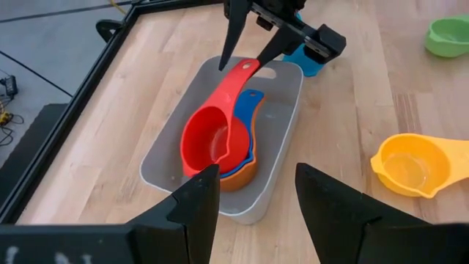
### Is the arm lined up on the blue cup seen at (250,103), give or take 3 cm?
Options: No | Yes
Yes

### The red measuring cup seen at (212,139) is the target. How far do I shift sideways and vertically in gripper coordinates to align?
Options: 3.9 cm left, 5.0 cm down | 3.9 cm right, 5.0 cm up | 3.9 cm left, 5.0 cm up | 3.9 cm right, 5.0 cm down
3.9 cm left, 5.0 cm down

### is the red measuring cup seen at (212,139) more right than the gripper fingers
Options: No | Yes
No

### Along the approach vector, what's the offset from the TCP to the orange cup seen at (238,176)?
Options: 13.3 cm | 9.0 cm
13.3 cm

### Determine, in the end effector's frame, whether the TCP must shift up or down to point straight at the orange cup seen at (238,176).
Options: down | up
down

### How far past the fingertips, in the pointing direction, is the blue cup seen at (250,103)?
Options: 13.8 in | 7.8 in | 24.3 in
7.8 in

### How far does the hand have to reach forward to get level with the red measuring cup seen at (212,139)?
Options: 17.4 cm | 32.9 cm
17.4 cm

